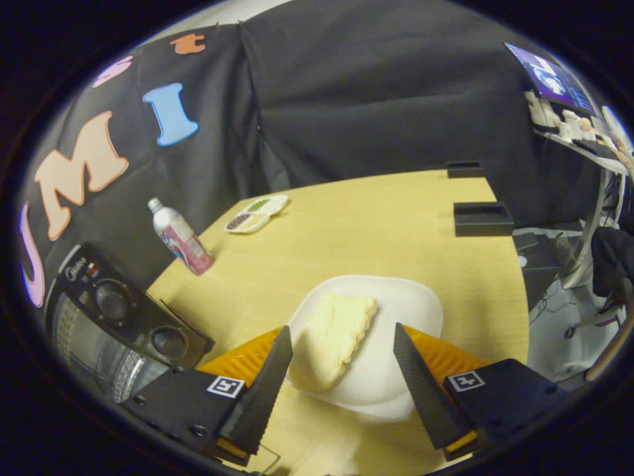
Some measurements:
Guess how far the spot at [499, 316] is from the lens. Roughly is fine. Spell it out.
twelve centimetres

Guess how far the spot at [451, 326] is from the lens. Roughly is fine. Spell it out.
fourteen centimetres

Guess how far the spot at [434, 274] is from the lens. Roughly is fine. Spell it out.
nineteen centimetres

